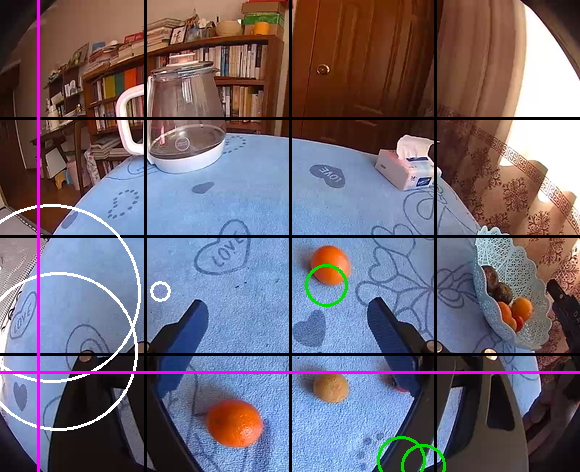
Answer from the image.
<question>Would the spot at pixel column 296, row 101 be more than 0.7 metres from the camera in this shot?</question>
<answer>Yes.</answer>
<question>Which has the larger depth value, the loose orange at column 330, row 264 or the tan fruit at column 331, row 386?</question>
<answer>The loose orange.</answer>
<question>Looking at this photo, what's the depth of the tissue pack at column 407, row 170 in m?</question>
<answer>0.353 metres.</answer>
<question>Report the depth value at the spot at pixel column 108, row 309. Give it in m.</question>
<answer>0.163 metres.</answer>
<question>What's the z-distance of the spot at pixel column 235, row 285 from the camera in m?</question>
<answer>0.211 metres.</answer>
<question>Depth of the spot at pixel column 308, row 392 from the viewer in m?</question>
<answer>0.148 metres.</answer>
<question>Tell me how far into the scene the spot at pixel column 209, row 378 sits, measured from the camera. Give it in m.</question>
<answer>0.146 metres.</answer>
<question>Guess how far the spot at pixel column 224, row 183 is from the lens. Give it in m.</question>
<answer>0.322 metres.</answer>
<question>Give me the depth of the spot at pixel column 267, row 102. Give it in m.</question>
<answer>1.002 metres.</answer>
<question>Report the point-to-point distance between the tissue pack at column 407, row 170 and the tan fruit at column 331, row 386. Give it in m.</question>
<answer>0.372 metres.</answer>
